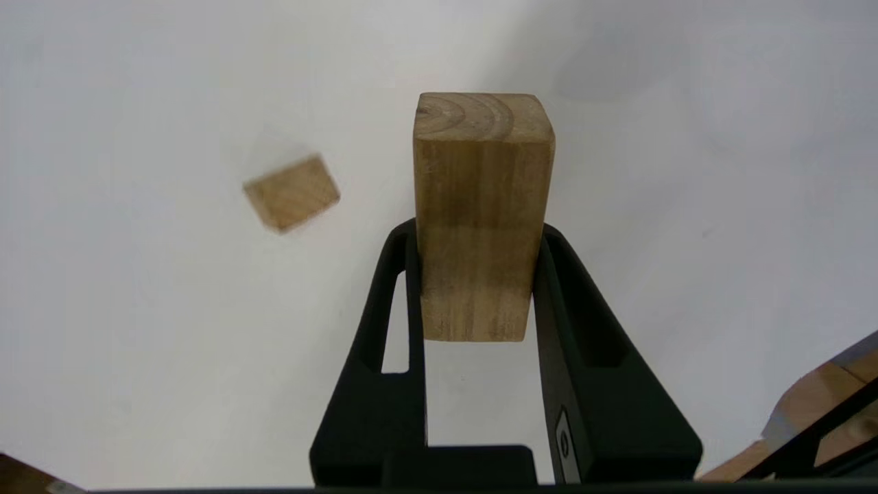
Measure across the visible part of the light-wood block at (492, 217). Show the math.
True size ≈ 2.8 cm
Edge pixels: (416, 217), (543, 217)
Size in pixels = 543 - 416 = 127 px
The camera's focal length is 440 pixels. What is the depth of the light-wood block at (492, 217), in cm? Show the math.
Distance = focal length * true size / size in pixels = 440 * 2.8 / 127 = 9.7 cm
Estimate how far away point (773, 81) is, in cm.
17.6
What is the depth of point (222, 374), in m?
0.30
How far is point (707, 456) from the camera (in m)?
0.28
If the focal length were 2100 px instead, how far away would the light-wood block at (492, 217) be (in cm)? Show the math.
Distance = focal length * true size / size in pixels = 2100 * 2.8 / 127 = 46.3 cm
